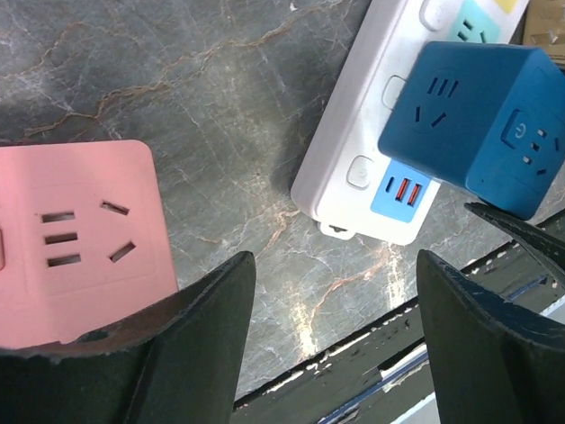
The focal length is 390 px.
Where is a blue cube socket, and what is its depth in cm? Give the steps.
Pixel: (490, 113)
Edge pixels: (456, 186), (521, 46)
Size in pixels = √((521 − 456)² + (186 − 46)²) = 154 px
Real size ≈ 5.8 cm
Depth = focal length × real size / size in pixels = 390 × 5.8 / 154 = 14.7 cm
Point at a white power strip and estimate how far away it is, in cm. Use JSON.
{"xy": [347, 176], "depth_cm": 19.4}
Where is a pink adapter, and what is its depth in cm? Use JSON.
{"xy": [61, 252], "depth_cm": 10.7}
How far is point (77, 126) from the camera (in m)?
0.15
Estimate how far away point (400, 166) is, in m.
0.21
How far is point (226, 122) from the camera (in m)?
0.18
